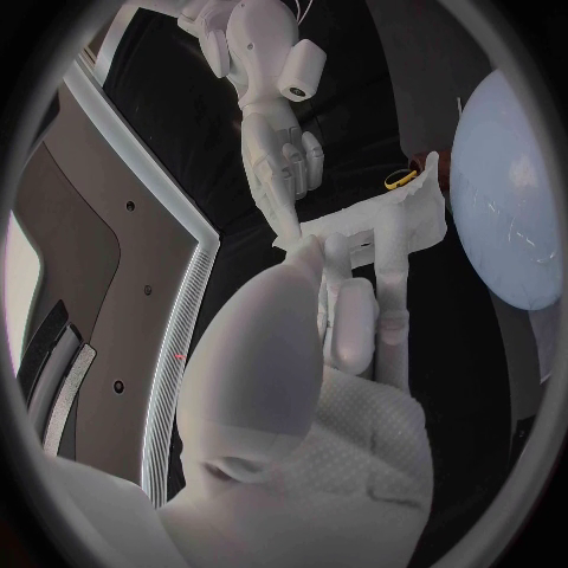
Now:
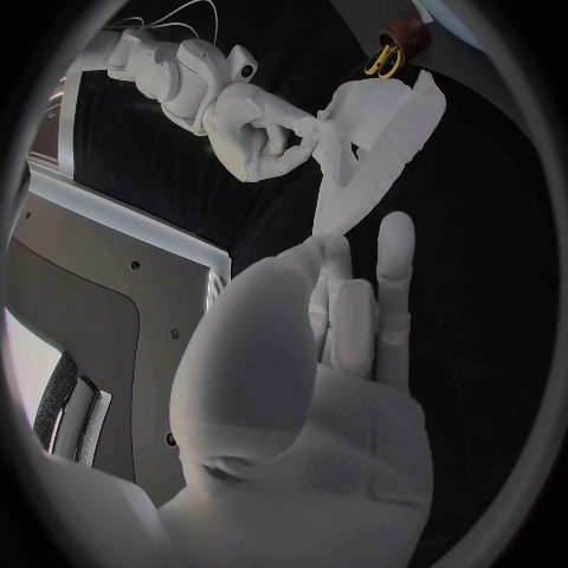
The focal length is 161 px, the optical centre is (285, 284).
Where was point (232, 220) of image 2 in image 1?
[233, 210]
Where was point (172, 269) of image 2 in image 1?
[163, 226]
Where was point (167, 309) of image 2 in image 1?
[148, 263]
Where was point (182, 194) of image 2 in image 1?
[196, 162]
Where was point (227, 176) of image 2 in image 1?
[242, 170]
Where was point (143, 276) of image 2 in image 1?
[135, 220]
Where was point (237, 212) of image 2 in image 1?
[239, 205]
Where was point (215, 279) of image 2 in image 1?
[200, 255]
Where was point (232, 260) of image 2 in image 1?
[221, 245]
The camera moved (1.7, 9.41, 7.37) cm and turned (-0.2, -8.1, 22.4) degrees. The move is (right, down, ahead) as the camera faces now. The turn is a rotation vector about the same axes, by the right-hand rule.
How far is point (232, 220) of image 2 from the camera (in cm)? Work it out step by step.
In image 1: (233, 210)
Lens distortion: too large to triangulate
Depth ≈ 131.9 cm
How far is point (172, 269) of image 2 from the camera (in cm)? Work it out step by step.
In image 1: (163, 226)
Lens distortion: too large to triangulate
Depth ≈ 110.2 cm
